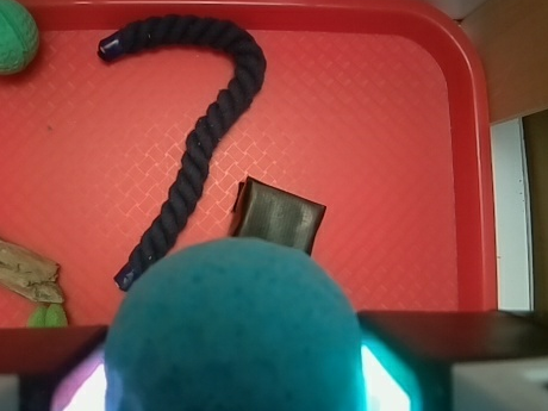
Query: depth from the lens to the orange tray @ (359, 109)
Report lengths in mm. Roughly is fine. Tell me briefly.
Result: Depth: 246 millimetres.
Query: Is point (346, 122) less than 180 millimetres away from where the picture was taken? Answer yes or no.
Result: No
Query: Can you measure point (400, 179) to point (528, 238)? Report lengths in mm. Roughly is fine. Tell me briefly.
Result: Somewhere around 99 millimetres.
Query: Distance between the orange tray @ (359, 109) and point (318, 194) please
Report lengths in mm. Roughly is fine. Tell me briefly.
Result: I get 59 millimetres.
